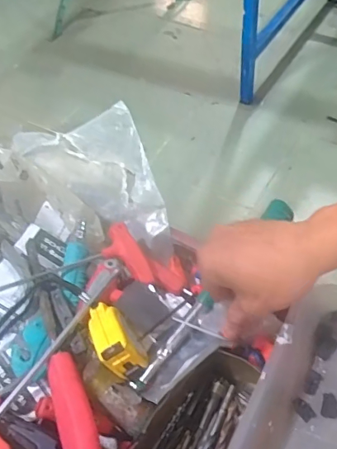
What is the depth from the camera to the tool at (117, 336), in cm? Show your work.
Opposite edges: (90, 309), (133, 371)
True size across the view ≈ 7.2 cm
Size in the image = sqrt((133 - 90)^2 + (371 - 309)^2) = 75 px
Focal length ≈ 460 px
Distance from the camera = focal length * true size / size in the image = 460 * 7.2 / 75 = 44.2 cm
